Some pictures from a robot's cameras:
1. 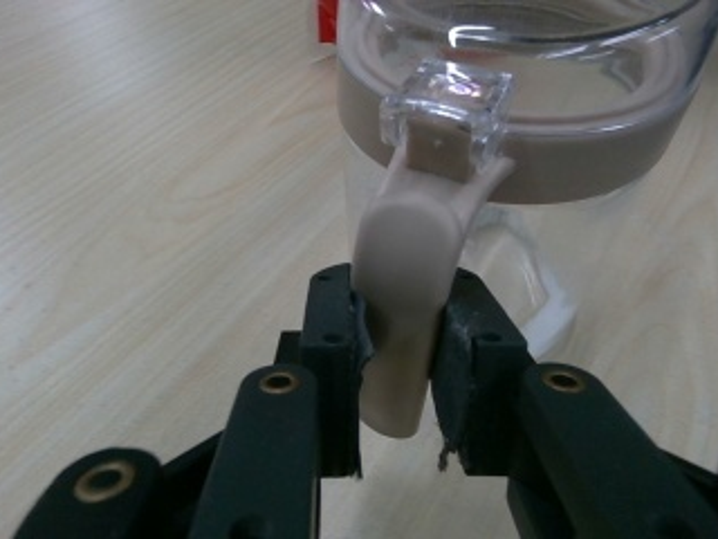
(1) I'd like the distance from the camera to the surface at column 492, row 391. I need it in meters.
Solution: 0.074 metres
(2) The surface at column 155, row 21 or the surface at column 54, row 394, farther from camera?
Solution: the surface at column 155, row 21
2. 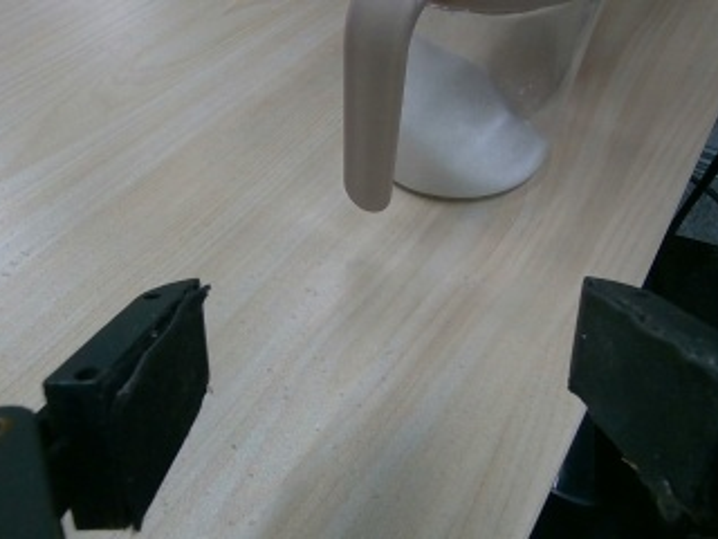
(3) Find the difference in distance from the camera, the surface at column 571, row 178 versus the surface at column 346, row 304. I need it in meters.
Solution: 0.034 metres
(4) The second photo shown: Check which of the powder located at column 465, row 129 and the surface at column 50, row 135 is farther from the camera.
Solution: the surface at column 50, row 135
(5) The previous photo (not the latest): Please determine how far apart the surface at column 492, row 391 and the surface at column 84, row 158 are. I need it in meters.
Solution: 0.240 metres
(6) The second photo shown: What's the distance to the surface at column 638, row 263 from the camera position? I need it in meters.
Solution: 0.178 metres
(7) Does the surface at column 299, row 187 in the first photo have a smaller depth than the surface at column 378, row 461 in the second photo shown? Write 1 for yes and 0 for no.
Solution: 0
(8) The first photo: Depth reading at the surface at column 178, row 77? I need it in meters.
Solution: 0.291 metres
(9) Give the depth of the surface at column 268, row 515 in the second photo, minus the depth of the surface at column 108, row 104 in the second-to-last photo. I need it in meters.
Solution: -0.142 metres
